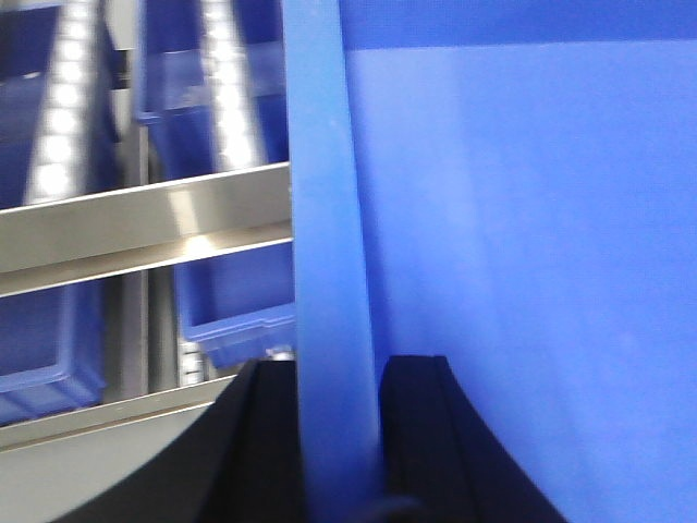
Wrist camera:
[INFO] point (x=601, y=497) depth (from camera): 236 millimeters
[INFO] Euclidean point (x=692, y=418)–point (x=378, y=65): 246 millimeters
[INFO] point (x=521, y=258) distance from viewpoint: 285 millimeters
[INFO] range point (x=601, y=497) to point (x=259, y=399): 211 millimeters
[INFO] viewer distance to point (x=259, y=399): 94 millimeters
